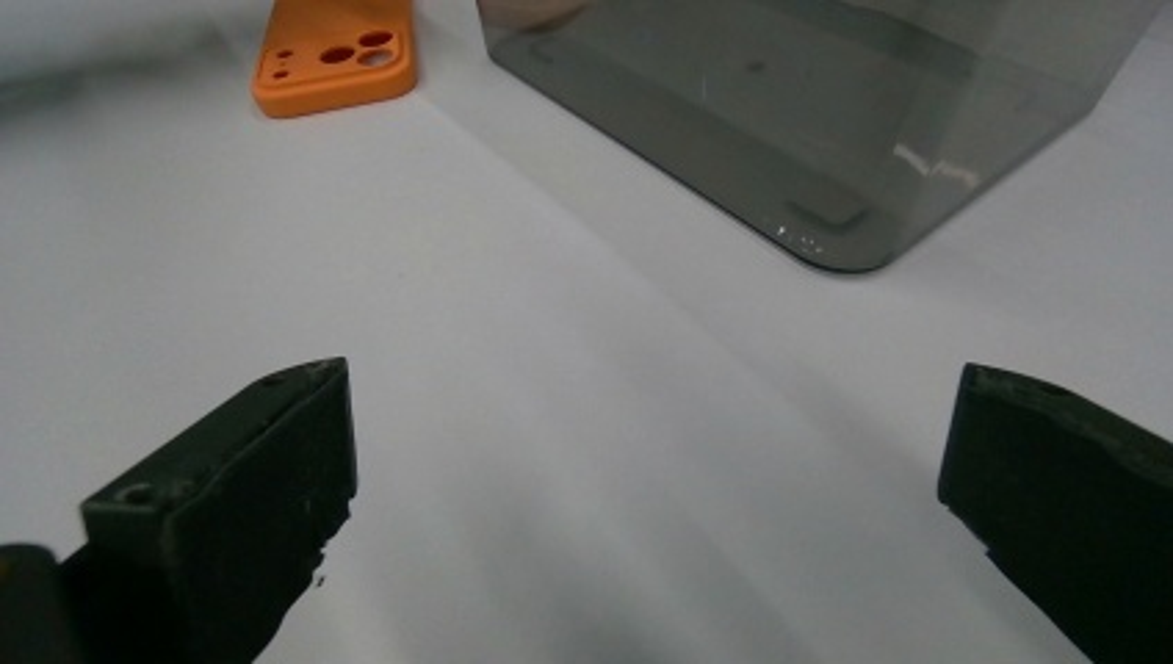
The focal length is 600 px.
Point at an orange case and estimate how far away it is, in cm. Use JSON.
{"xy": [336, 62], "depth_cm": 28.7}
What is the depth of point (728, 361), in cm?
17.3
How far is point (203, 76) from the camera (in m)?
0.317
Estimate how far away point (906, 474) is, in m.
0.147
